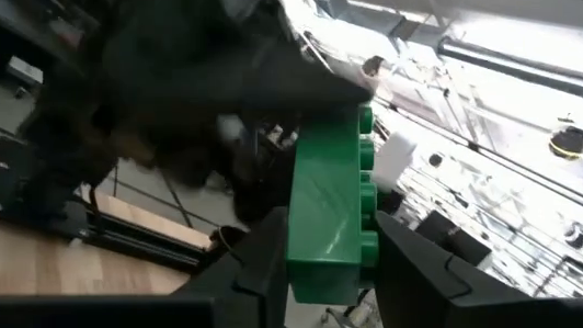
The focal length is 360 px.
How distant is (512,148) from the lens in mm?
4221

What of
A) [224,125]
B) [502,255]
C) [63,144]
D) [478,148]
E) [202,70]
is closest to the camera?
[202,70]

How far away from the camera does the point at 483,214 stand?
14.350ft

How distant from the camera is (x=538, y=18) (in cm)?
293.3

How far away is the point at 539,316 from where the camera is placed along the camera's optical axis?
40 mm

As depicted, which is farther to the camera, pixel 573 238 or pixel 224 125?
pixel 573 238

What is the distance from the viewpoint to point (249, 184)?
0.646 ft

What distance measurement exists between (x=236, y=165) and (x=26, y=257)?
0.400 metres

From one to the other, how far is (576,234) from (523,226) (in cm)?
49.4

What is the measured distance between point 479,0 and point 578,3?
77.9 cm

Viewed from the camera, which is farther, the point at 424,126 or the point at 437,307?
the point at 424,126

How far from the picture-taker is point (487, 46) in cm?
352.7

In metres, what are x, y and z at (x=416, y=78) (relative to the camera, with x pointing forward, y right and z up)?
(4.422, 1.561, 1.065)

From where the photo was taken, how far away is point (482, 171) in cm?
451.8

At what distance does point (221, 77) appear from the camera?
114mm

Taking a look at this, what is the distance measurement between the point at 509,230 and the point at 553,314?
4900 mm

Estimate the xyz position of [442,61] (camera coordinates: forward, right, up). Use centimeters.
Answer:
(388.5, 165.2, 111.8)

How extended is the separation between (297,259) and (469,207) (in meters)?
4.983

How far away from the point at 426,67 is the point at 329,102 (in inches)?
176.44

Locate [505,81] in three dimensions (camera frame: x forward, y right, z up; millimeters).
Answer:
(3549, 2156, 828)

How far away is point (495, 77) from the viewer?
11.768 feet

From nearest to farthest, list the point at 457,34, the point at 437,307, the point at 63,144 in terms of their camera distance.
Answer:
the point at 437,307
the point at 63,144
the point at 457,34

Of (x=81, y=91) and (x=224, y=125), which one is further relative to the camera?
(x=81, y=91)
